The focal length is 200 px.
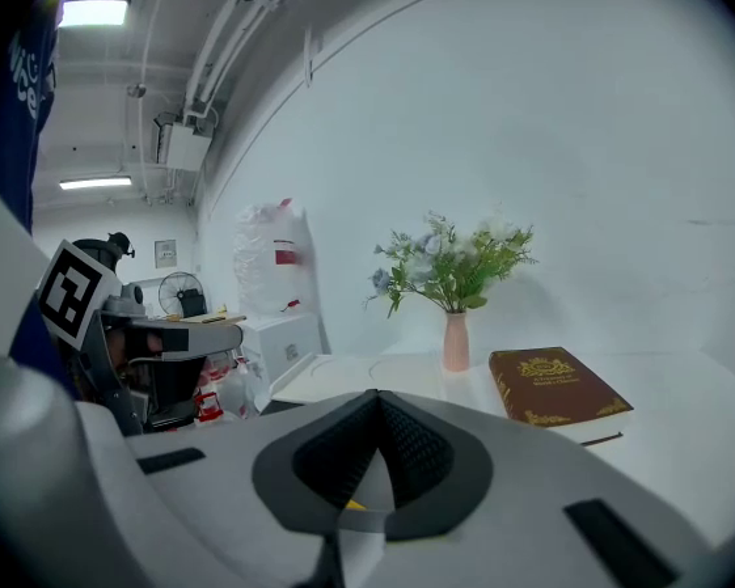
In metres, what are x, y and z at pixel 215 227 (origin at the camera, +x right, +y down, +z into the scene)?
(-2.001, -0.877, 2.194)

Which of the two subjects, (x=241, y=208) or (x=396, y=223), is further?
(x=241, y=208)

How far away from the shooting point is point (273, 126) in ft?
3.502

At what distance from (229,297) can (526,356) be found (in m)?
2.527

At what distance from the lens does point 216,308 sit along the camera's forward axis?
2.688 metres

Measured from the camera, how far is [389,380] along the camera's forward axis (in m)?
0.275

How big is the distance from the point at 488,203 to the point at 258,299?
0.888 meters

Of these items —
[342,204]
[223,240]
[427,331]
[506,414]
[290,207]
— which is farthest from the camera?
[223,240]

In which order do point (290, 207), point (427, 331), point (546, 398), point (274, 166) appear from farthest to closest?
point (274, 166)
point (290, 207)
point (427, 331)
point (546, 398)

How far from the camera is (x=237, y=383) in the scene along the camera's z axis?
44.05 inches

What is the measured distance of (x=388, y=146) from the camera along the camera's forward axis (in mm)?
580

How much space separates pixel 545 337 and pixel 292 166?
1286 mm

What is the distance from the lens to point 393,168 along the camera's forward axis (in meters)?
0.582

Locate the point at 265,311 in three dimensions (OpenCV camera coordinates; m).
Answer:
(-0.444, 0.073, 0.811)

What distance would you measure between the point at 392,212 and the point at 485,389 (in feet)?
1.803

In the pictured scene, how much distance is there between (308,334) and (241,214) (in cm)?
60.3

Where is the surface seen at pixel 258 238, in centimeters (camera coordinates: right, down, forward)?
(-44.9, -22.7, 75.2)

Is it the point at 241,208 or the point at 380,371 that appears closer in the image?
the point at 380,371

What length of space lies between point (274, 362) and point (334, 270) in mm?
442

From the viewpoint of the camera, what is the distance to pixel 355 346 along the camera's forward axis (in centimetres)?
78.5

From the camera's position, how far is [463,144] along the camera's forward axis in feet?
1.431

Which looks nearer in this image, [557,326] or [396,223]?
[557,326]

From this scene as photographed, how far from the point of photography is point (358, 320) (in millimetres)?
759
